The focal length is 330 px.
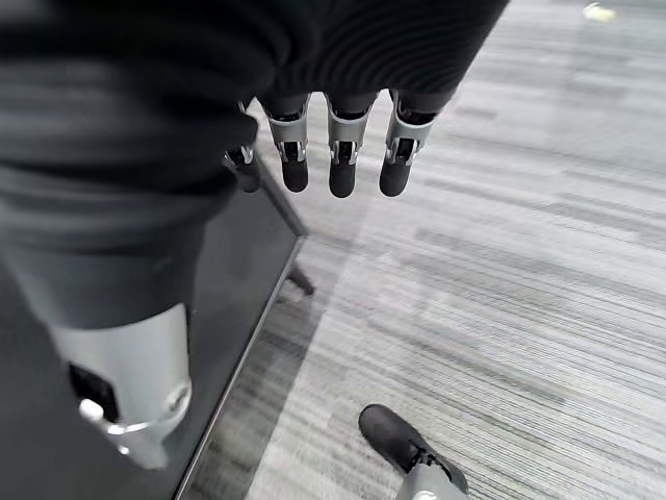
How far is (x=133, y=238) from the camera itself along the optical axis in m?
0.058

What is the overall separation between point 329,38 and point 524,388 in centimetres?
61.7

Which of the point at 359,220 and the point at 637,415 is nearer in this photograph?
the point at 637,415

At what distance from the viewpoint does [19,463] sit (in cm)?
20.3

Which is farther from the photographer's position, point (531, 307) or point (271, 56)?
point (531, 307)

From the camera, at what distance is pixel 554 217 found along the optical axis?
616 millimetres

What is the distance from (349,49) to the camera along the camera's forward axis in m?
0.072

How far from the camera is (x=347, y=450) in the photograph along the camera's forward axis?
566 mm

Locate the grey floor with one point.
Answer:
(498, 240)

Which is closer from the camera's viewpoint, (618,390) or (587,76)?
(618,390)

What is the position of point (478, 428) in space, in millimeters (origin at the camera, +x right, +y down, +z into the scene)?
(255, 260, 524)

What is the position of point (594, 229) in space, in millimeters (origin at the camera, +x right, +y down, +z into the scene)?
(496, -64, 590)

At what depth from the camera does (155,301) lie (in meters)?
0.066

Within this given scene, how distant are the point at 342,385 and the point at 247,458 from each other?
0.217 meters

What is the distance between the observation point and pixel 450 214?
672 mm

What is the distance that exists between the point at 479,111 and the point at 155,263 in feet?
2.808

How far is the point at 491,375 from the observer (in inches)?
21.53

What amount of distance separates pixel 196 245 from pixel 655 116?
931 millimetres
